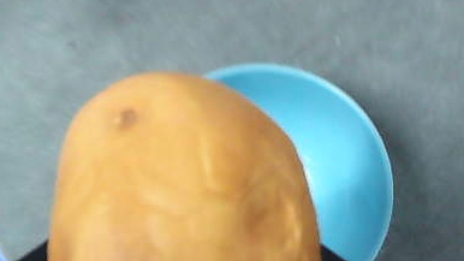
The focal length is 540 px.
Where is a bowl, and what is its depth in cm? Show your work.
Position in the image: (351, 165)
Opposite edges: (266, 63), (385, 237)
Span in pixels = sqrt((385 - 266)^2 + (237 - 63)^2) = 211 px
True span: about 9.6 cm
Depth = focal length * true span / span in pixels = 540 * 9.6 / 211 = 24.6 cm
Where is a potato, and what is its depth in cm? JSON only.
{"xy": [185, 255], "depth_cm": 8.7}
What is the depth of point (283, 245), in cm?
9.6
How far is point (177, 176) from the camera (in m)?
0.09
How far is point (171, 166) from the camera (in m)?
0.09
